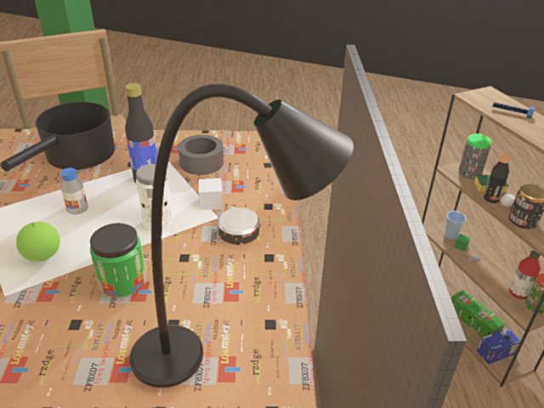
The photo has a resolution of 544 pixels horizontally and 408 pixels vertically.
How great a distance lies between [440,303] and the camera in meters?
0.64

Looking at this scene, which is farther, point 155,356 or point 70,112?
point 70,112

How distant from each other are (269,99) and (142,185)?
2.72 m

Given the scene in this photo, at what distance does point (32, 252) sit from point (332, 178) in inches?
25.63

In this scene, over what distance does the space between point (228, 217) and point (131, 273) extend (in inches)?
9.43

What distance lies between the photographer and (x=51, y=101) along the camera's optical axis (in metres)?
3.56

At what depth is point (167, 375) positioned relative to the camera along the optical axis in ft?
2.63

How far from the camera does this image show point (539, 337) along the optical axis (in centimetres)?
206.5

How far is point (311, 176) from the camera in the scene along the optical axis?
57.9cm

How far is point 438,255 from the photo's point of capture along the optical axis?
2425 mm

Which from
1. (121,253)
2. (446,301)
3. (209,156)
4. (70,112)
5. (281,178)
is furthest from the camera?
(70,112)

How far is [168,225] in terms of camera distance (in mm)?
1096

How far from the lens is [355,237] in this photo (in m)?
1.17

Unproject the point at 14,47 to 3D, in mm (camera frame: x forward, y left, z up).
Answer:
(2129, 1027, 624)

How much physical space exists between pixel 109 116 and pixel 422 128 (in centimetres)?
248.6

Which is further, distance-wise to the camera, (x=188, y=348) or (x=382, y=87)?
(x=382, y=87)

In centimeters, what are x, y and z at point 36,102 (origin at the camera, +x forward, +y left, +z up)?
(354.7, 155.9, 67.4)

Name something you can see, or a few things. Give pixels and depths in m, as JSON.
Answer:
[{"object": "bottle", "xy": [138, 131], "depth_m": 1.136}, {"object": "block", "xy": [210, 194], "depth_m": 1.129}]
